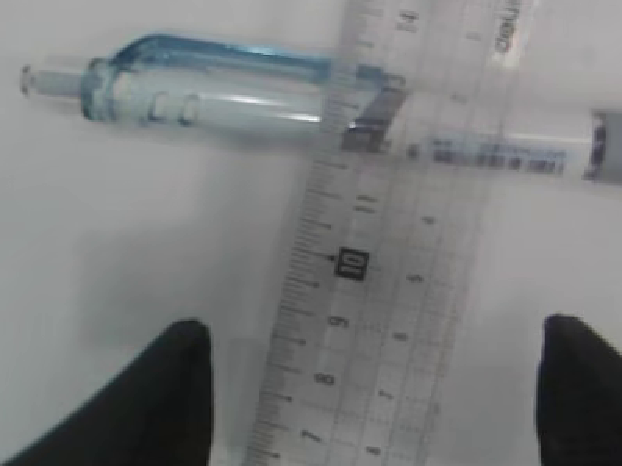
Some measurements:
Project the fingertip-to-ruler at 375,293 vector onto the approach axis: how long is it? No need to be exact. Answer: ~13 mm.
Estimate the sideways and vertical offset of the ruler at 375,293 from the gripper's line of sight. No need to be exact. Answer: Right by 0 mm; up by 7 mm.
